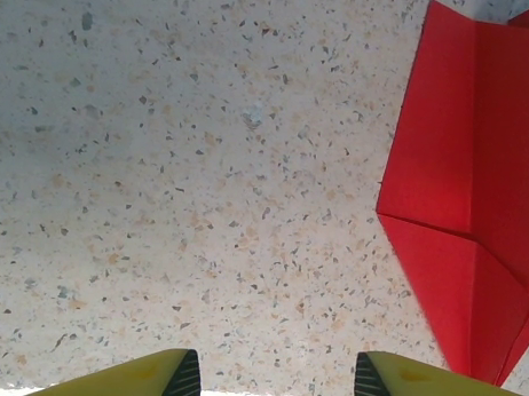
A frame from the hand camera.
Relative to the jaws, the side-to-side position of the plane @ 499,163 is 9.7cm to the right.
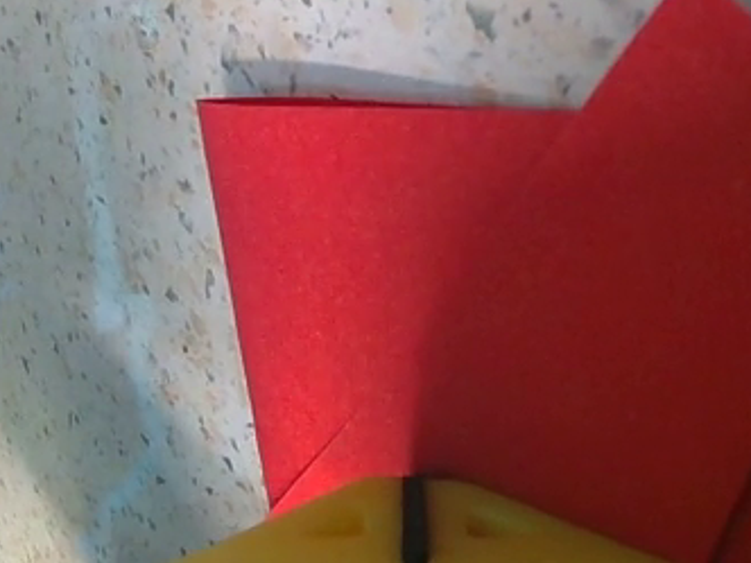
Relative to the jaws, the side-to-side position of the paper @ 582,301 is 1.3cm to the right.
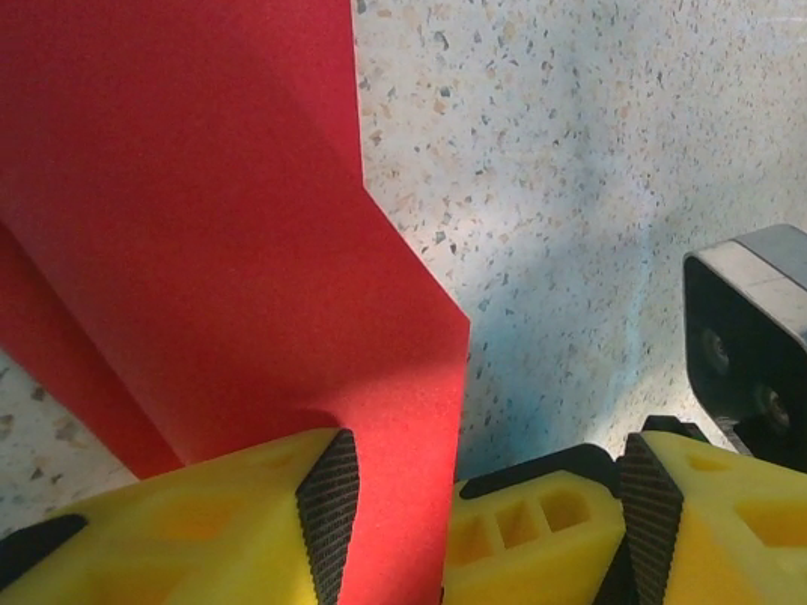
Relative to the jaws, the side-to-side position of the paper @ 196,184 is 4.1cm to the left.
